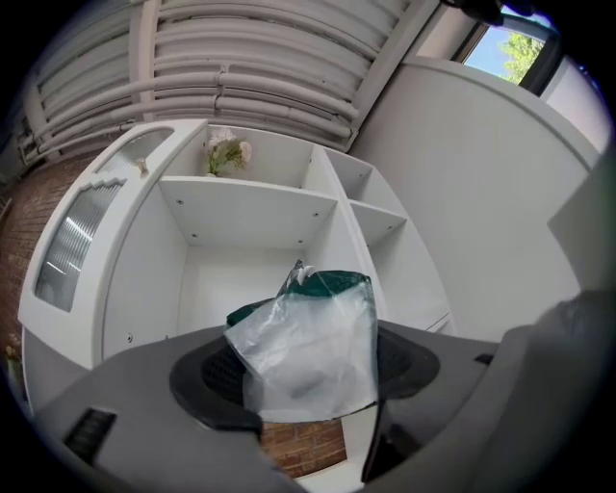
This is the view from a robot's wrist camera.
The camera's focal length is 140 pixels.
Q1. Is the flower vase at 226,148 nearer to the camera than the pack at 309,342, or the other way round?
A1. pack

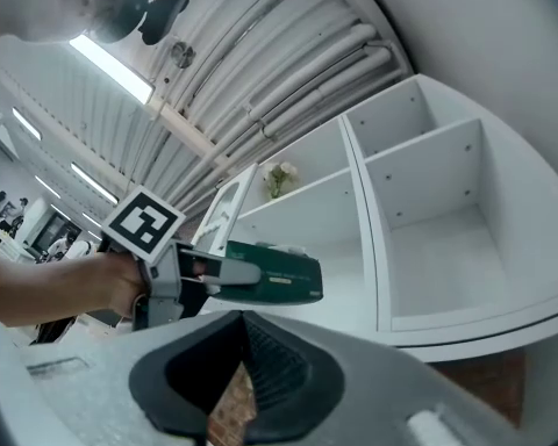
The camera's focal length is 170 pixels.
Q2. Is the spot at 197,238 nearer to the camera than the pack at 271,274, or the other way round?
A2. pack at 271,274

